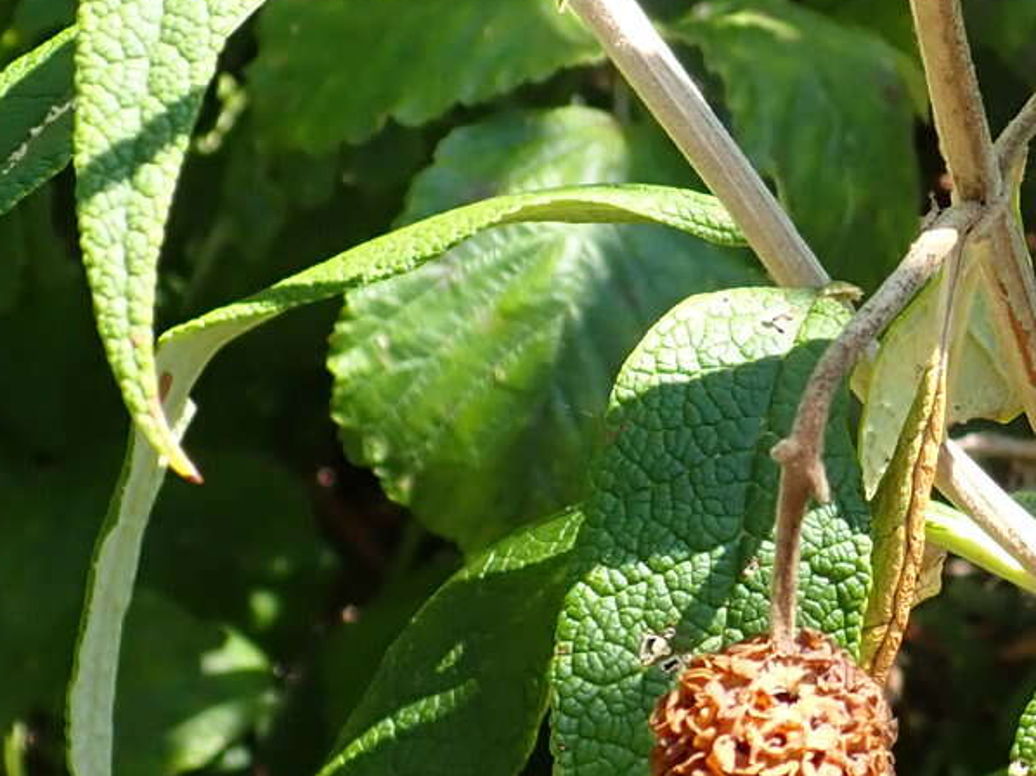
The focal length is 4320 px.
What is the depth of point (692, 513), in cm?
34.0
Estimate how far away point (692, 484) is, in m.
0.341
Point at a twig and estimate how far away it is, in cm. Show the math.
Location: (828, 388)
Opposite edges: (768, 622), (939, 212)
Span in the image = √((939 − 768)² + (622 − 212)²) = 444 px
Actual span ≈ 3.3 cm
Distance from the camera = focal length × actual span ÷ span in the image = 4320 × 3.3 ÷ 444 = 32.1 cm
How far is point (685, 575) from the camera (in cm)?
33.9
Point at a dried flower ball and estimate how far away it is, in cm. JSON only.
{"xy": [771, 764], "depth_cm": 31.3}
